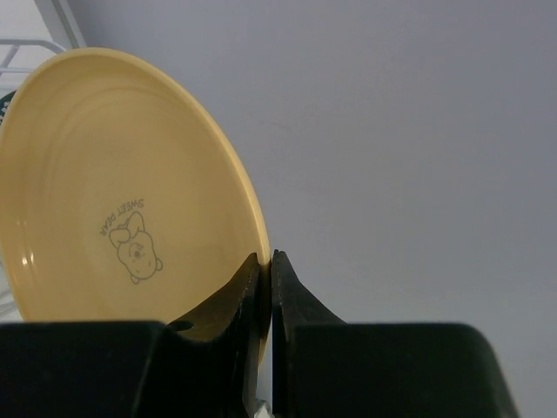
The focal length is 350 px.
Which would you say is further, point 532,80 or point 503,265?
point 503,265

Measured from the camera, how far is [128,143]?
0.174 metres

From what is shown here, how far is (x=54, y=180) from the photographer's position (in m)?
0.196

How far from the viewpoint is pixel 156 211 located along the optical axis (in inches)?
6.92

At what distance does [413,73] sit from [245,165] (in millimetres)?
196

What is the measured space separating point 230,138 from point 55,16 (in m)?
0.237

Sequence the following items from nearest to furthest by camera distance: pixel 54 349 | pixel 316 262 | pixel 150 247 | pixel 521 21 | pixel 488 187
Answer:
pixel 54 349
pixel 150 247
pixel 521 21
pixel 488 187
pixel 316 262

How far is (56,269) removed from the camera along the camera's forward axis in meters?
0.206

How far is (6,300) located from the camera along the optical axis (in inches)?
11.91

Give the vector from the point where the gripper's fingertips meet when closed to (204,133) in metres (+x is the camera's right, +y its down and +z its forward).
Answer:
(-0.028, -0.053, -0.001)

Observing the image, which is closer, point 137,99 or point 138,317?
point 137,99

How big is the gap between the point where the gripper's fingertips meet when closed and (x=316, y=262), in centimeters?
26.3

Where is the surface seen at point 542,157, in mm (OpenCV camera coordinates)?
(202, -42, 261)

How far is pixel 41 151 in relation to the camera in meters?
0.189

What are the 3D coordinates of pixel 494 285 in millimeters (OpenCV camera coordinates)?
(199, 68, 316)

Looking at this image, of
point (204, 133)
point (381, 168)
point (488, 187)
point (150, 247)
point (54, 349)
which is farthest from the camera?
point (381, 168)

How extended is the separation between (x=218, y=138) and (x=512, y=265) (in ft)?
0.961

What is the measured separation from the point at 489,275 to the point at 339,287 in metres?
0.155

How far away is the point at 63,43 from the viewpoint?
37.9cm

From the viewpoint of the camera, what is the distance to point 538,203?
275 mm

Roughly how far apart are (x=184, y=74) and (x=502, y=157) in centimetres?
32.5

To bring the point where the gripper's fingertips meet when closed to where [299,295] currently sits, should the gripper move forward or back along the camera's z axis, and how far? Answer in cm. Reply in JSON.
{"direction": "back", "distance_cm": 5.6}

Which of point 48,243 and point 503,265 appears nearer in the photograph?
point 48,243

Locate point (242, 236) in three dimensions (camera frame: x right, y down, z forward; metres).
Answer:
(-0.017, 0.011, 0.153)

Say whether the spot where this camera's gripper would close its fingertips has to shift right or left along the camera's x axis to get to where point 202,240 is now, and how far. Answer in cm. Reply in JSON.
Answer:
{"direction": "left", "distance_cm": 3.3}

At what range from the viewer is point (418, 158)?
306 millimetres

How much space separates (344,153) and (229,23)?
171 millimetres
